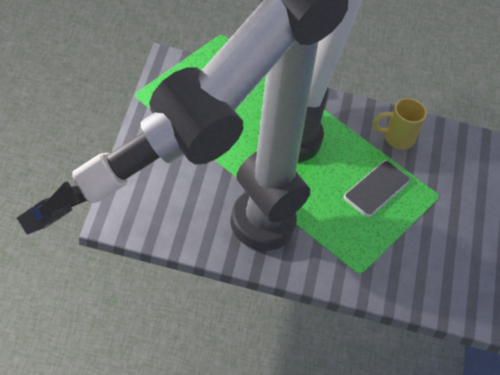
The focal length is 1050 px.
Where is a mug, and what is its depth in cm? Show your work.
Pixel: (402, 123)
Edge pixels: (386, 138), (421, 103)
Apparent span = √((421 − 386)² + (138 − 103)²) = 49 px
Actual span ≈ 10.2 cm
Distance = focal length × actual span / apparent span = 1050 × 10.2 / 49 = 218.6 cm
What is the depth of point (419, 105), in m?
2.141
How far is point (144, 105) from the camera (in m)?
2.138
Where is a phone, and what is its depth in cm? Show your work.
Pixel: (376, 188)
Edge pixels: (366, 176), (388, 201)
Apparent span = √((388 − 366)² + (201 − 176)²) = 33 px
Actual span ≈ 6.9 cm
Distance = focal length × actual span / apparent span = 1050 × 6.9 / 33 = 219.5 cm
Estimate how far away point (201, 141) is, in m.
1.441
